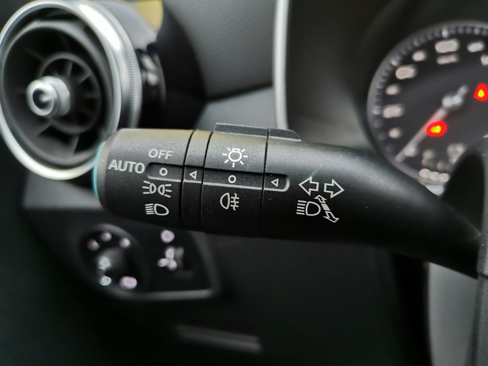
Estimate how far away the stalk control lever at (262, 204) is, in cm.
12.7
